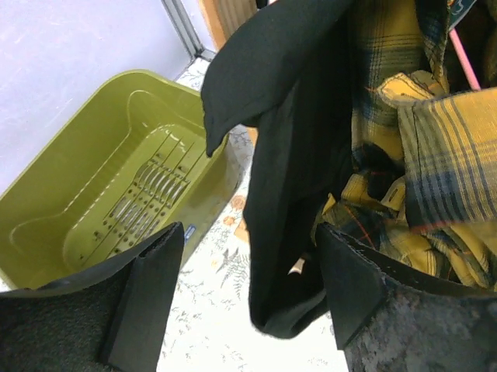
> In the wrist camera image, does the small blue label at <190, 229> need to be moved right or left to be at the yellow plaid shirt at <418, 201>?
Right.
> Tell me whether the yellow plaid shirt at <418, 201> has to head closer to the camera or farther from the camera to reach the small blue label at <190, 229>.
Farther.
